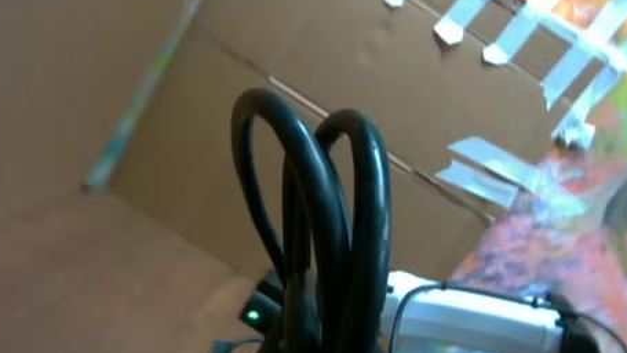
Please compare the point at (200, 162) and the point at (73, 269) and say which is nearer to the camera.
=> the point at (73, 269)
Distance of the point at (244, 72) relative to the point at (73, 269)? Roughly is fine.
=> 513 mm
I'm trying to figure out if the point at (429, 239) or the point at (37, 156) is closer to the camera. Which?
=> the point at (37, 156)
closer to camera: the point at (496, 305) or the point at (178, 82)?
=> the point at (496, 305)
